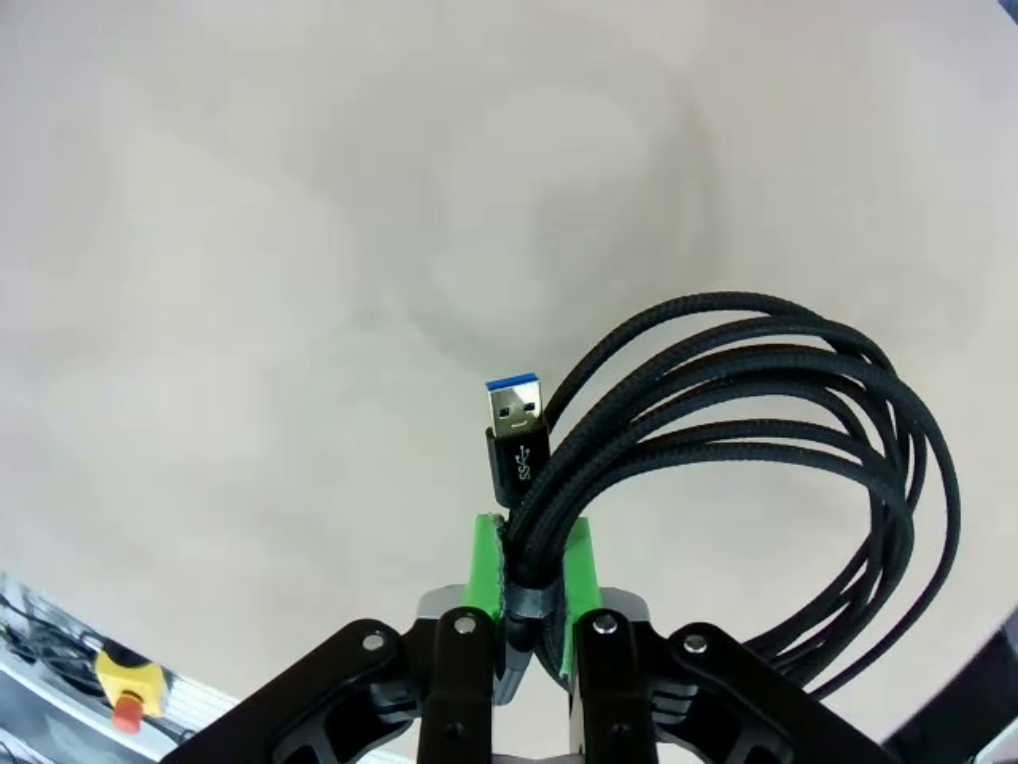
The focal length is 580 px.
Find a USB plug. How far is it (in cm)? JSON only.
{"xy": [517, 433], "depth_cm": 12.8}
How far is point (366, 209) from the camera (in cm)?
20.8
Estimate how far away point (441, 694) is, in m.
0.081
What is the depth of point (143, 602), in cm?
30.1
